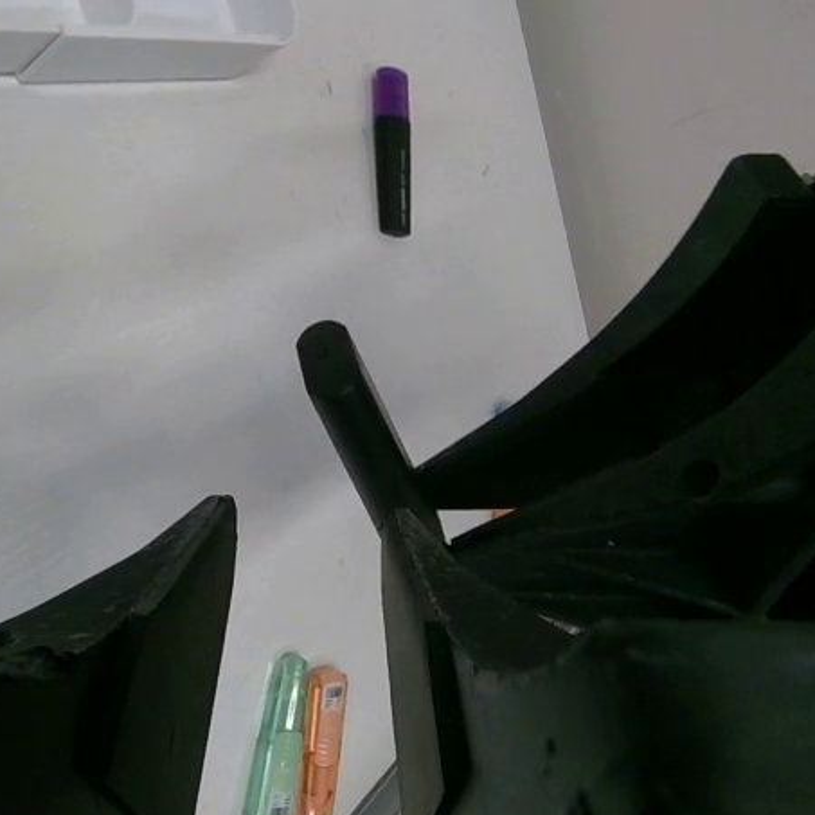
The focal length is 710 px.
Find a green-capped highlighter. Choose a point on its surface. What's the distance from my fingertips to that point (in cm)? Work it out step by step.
Where the fingertips would meet: at (304, 517), depth ≈ 14.9 cm
Green-capped highlighter: at (270, 799), depth ≈ 34.8 cm
Forward = object depth - fingertip depth = 34.8 - 14.9 = 19.9 cm
Right of the fingertips ≈ -2.5 cm
Down from the fingertips ≈ 16.2 cm
Straight-line distance = sqrt(forward^2 + right^2 + down^2) = sqrt(19.9^2 + (-2.5)^2 + 16.2^2) = 25.8 cm
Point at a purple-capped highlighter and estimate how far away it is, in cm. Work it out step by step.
Pixel: (391, 81)
Edges: (389, 67), (395, 236)
Size in the image = sqrt((395 - 389)^2 + (236 - 67)^2) = 169 px
Real size ≈ 10.8 cm
Distance from the camera = focal length * real size / size in the image = 710 * 10.8 / 169 = 45.4 cm
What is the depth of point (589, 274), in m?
0.685
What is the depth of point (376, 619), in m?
0.434
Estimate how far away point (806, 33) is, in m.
0.538
